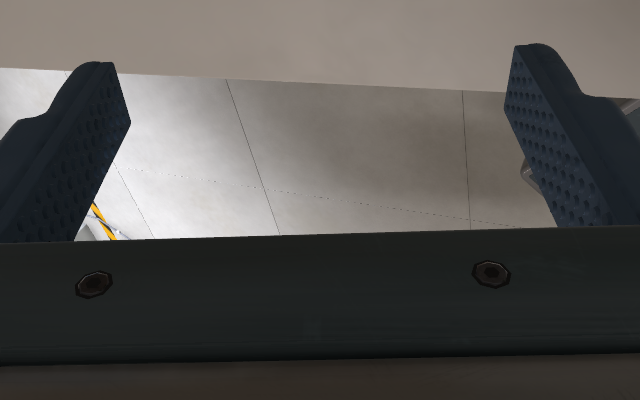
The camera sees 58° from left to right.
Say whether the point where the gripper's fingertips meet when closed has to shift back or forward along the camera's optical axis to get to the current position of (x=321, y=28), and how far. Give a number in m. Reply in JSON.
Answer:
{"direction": "forward", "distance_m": 0.155}

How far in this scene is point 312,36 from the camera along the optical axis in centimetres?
32.2

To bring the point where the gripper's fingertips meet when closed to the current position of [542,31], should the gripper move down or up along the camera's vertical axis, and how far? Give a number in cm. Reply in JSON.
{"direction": "up", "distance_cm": 4.5}

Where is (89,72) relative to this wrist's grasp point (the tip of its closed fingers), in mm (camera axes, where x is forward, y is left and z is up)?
(-11, 58, 1)

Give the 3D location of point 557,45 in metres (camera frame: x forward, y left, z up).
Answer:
(0.266, -0.109, 0.071)

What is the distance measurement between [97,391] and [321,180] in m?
1.696

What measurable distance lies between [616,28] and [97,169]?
0.223m

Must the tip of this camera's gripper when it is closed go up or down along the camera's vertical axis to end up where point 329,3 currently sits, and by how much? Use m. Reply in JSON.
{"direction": "up", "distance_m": 0.071}

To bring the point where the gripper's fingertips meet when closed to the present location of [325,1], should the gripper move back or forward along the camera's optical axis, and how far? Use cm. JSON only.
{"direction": "forward", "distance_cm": 14.3}

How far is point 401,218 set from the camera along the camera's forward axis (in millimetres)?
1711

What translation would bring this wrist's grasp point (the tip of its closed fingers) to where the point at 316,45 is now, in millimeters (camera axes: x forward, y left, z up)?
(164, 0, 55)

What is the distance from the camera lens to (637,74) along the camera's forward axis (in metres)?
0.259

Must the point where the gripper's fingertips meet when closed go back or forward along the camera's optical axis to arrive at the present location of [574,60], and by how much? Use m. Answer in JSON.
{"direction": "forward", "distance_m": 0.106}

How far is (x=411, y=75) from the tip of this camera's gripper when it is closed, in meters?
0.162

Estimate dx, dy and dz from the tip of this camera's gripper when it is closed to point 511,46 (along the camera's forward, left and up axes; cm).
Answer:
(11.5, -9.3, 4.1)

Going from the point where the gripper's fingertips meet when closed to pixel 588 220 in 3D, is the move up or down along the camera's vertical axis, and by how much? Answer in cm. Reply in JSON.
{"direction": "down", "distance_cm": 3.6}

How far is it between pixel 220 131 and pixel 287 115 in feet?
0.922

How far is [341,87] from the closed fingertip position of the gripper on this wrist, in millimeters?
1353

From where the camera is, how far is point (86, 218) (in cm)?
261.2

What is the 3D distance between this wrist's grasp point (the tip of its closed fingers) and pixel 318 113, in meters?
1.435
